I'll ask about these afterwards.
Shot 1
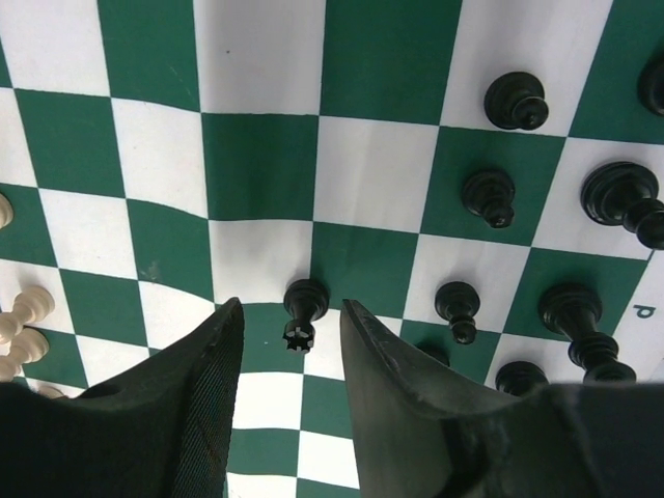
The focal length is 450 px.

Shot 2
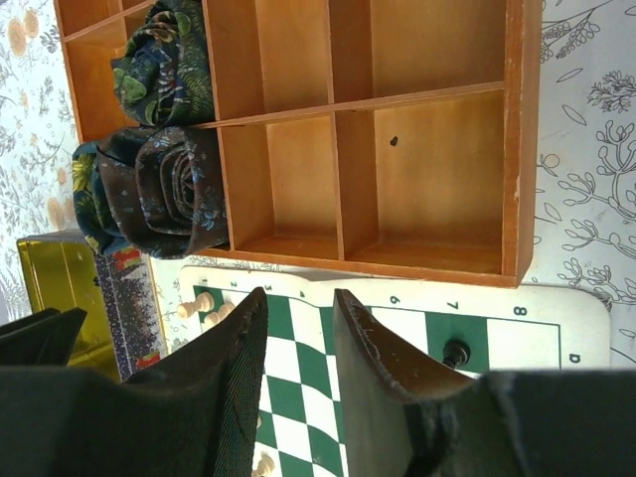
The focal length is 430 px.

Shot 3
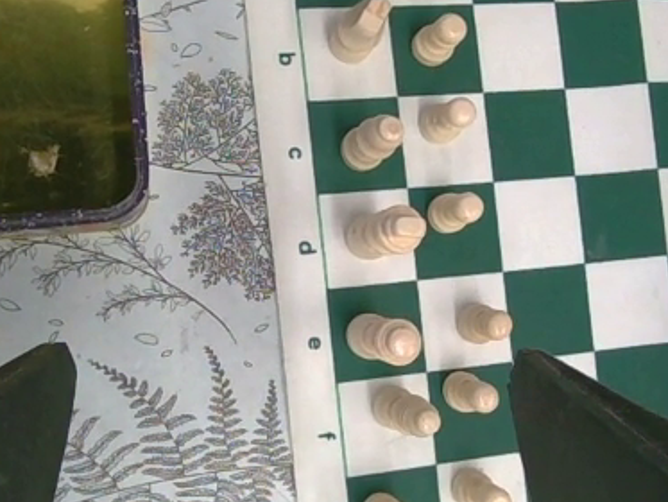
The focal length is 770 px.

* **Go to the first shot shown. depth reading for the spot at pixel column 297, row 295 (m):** 0.169
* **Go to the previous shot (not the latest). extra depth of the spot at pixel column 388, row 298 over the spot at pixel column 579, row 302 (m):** 0.061
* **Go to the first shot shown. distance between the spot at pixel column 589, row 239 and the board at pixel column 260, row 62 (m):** 0.119
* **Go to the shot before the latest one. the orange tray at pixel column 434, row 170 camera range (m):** 0.247
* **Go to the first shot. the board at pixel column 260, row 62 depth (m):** 0.135
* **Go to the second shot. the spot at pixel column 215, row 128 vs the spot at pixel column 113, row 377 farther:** spot at pixel column 113, row 377
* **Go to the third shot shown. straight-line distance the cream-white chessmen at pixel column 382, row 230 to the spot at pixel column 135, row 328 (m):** 0.101
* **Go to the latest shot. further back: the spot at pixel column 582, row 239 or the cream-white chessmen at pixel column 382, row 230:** spot at pixel column 582, row 239
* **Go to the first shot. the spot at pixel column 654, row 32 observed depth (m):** 0.124
